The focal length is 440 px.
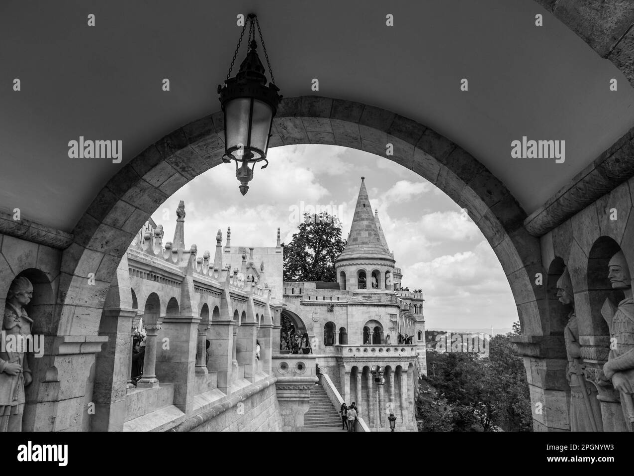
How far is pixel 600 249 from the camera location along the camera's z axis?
3.11m

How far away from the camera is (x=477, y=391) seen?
32.9 meters

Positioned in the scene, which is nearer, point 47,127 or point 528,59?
point 528,59

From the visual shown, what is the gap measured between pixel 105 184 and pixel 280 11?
8.24 ft

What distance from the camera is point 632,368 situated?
2726 mm

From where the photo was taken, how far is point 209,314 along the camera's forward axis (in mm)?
12389

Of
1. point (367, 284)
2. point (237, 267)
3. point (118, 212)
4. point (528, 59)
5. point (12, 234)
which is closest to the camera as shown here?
point (528, 59)

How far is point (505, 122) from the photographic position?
3.69 m

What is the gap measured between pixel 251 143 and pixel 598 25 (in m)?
1.97

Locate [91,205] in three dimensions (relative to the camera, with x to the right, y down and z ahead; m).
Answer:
(-2.32, -0.33, 4.51)

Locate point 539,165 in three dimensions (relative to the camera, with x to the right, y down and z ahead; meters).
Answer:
(1.86, -0.61, 3.69)

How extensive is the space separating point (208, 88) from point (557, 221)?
128 inches

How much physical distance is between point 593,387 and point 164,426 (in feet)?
26.9

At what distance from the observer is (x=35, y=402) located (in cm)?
396

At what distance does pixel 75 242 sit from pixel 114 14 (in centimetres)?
226

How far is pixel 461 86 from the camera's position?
12.1 ft

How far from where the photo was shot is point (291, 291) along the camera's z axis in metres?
32.7

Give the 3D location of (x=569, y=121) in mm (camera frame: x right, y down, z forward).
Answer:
(1823, -840, 3191)

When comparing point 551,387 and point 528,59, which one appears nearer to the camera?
point 528,59

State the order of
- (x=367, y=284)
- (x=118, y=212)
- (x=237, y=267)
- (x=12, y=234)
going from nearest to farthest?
(x=12, y=234)
(x=118, y=212)
(x=237, y=267)
(x=367, y=284)

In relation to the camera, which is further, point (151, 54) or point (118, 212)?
point (118, 212)

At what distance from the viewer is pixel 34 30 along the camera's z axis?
3.08 m

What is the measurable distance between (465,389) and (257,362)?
20.7m
